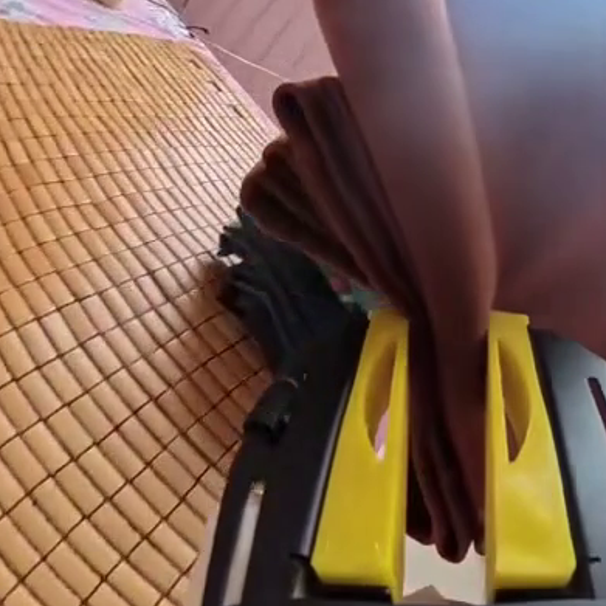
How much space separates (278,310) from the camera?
0.457 metres

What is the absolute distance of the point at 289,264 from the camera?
1.521ft

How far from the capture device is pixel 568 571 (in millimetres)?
50

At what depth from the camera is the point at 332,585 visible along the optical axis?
2.44 inches

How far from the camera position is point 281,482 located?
3.03 inches

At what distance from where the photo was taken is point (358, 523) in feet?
0.222

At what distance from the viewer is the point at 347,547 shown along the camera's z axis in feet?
0.212

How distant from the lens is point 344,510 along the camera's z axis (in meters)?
0.070
